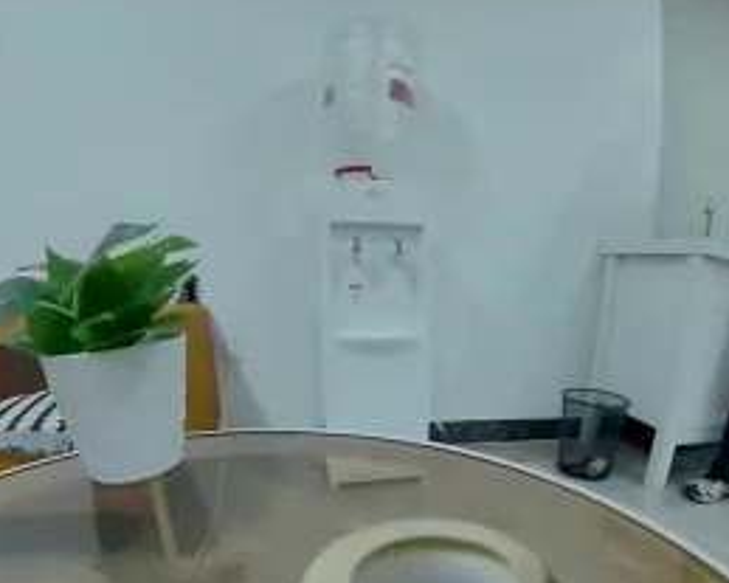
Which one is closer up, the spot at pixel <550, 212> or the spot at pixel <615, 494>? the spot at pixel <615, 494>
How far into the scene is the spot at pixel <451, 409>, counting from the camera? 5.1 feet
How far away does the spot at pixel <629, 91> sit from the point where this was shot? 5.3 feet
